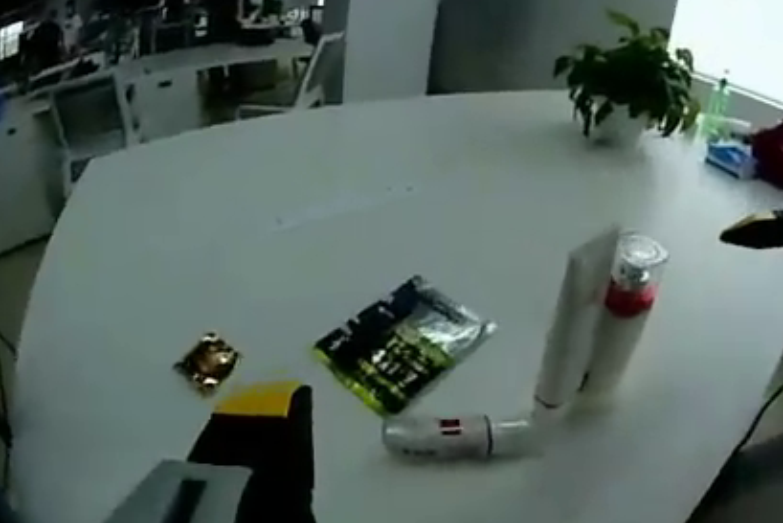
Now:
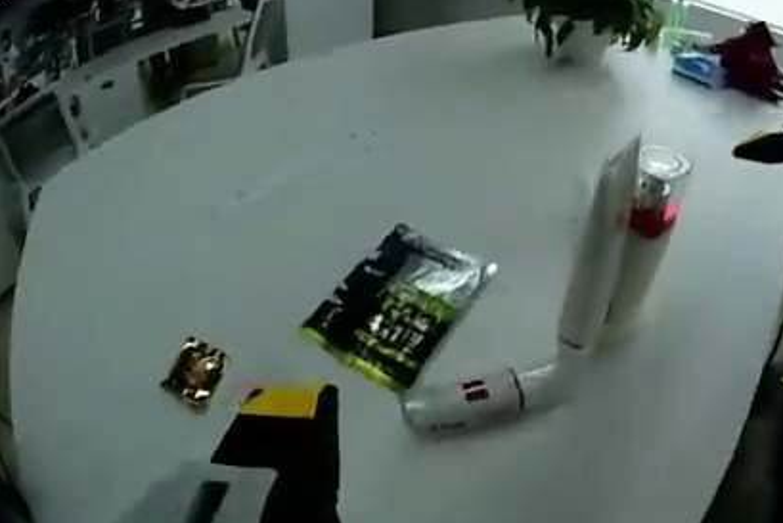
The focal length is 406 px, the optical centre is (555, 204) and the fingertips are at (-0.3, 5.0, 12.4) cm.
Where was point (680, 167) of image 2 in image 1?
[657, 255]
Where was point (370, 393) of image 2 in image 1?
[360, 414]
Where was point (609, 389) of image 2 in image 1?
[581, 449]
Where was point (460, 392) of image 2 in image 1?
[437, 427]
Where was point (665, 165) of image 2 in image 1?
[643, 253]
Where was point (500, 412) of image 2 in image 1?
[469, 449]
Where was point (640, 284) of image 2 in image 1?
[618, 359]
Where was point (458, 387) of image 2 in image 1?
[436, 423]
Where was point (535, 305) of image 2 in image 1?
[519, 365]
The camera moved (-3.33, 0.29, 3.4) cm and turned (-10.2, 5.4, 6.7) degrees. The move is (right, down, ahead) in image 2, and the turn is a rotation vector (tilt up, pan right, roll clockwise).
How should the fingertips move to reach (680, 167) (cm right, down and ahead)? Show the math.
Match in image 1: (657, 255)
Lens distortion: small
Corrected for the turn = (657, 255) rotated by (10.2, -5.4, -6.7) degrees = (618, 173)
Parallax in x = 618 - 680 = -62 px
Pixels from centre = 618 - 555 = 63 px
Depth = (focal length * move right - pixels from centre * move ahead) / parallax = (406 * (-3.33) - 63 * 3.4) / (-62) = (-1351.98 - 214.2) / (-62) = -1566.18 / (-62) = 25.3 cm
Right of the camera: about 8.1 cm
Down from the camera: about -2.4 cm
Offset = (right, down, depth) - fingertips = (8.1, -2.4, 25.3) - (-0.3, 5.0, 12.4) = (8.4, -7.4, 12.9) cm
Between the fingers? no
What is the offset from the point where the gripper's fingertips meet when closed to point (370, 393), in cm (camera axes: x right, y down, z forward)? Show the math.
Match in image 1: (360, 414)
Lens distortion: too large to triangulate
Estimated depth: about 26.0 cm
Right of the camera: about -14.0 cm
Down from the camera: about 14.3 cm
Offset = (right, down, depth) - fingertips = (-14.0, 14.3, 26.0) - (-0.3, 5.0, 12.4) = (-13.7, 9.3, 13.6) cm
Between the fingers? no
